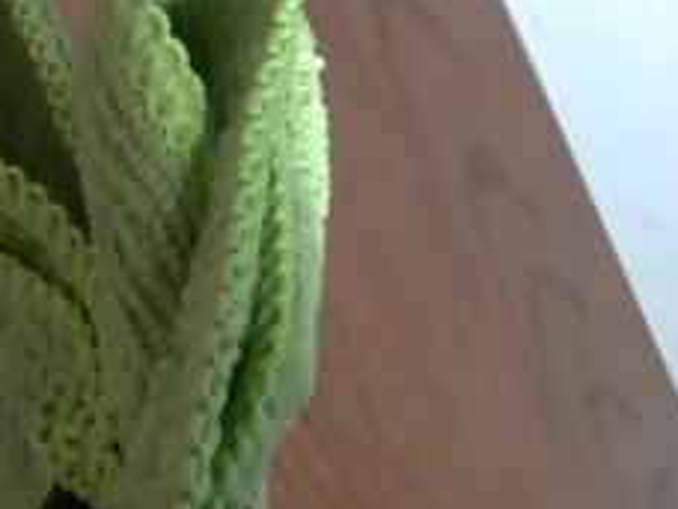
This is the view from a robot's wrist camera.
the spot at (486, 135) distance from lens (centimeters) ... 50.7
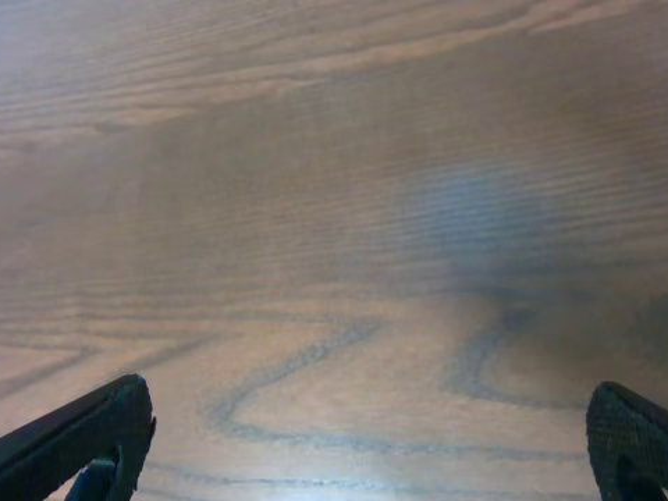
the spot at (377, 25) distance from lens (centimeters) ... 32.8
